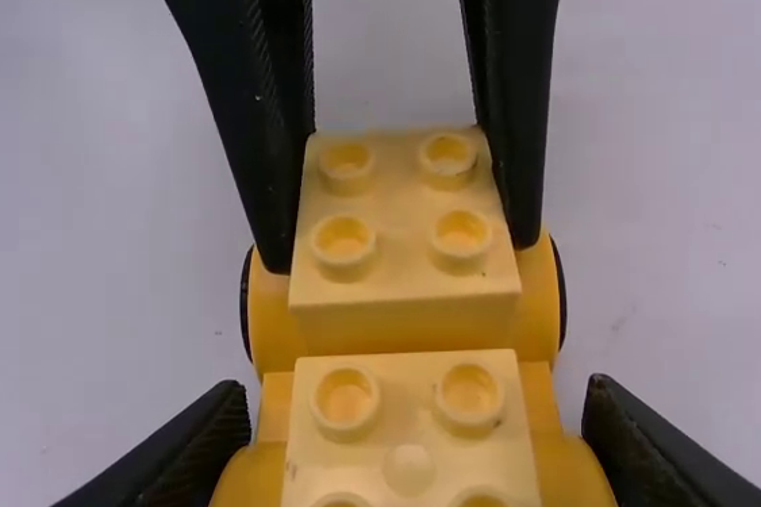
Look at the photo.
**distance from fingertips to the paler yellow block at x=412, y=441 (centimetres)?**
Roughly 2.8 cm

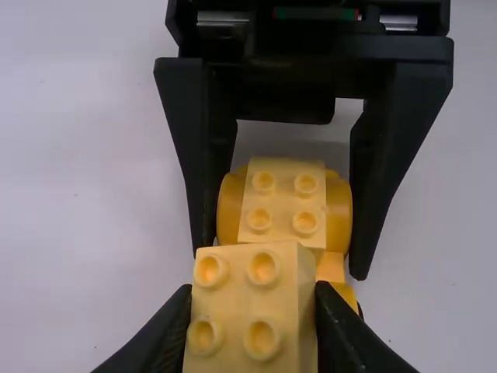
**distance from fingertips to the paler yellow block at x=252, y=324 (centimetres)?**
Roughly 1.9 cm

